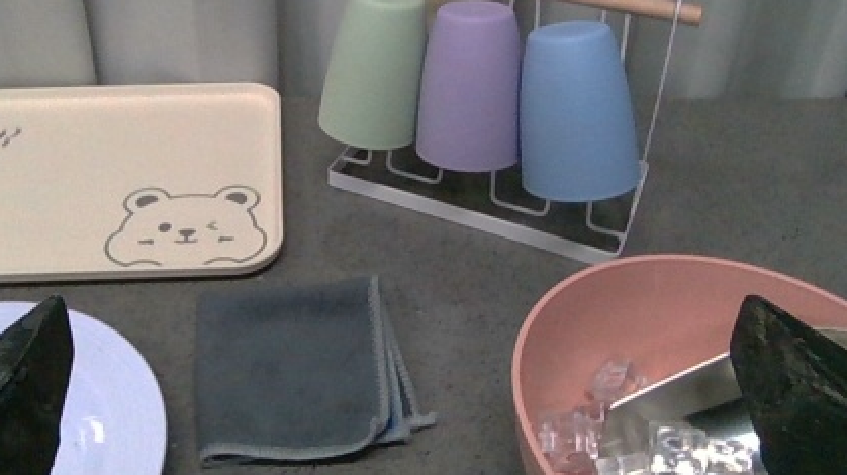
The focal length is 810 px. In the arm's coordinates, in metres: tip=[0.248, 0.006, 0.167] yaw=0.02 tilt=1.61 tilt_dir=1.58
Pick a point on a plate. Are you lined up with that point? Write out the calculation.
Plate: at (110, 421)
Going straight down, the gripper lands: below the image
Offset right in the image ≈ -0.122 m
Offset up in the image ≈ 0.226 m
Image right, in the arm's axes = (cos(yaw), sin(yaw)) = (cos(0.02), sin(0.02)) = (1.000, 0.020)
Image up, in the arm's axes = (-sin(yaw), cos(yaw)) = (-0.020, 1.000)
Move = offset right × image right + offset up × image up = -0.122 × (1.000, 0.020) + 0.226 × (-0.020, 1.000) = (-0.127, 0.224) m
New position = tip + move = (0.248, 0.006) + (-0.127, 0.224) = (0.121, 0.230) m
Length of the move = √((-0.127)² + 0.224²) = 0.257 m
Lined up (within 0.02 m)? 0.257 ≥ 0.02, so no
